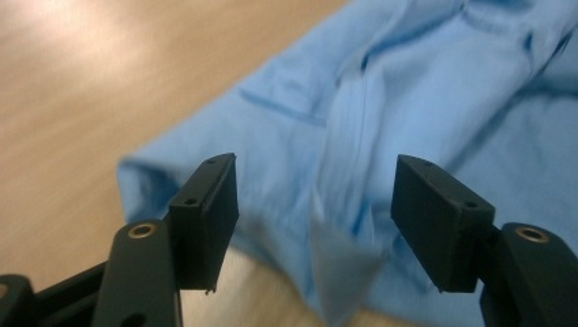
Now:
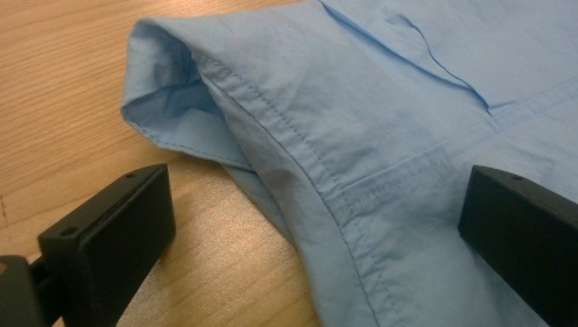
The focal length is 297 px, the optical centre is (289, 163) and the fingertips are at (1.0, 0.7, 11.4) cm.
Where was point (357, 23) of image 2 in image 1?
[263, 96]
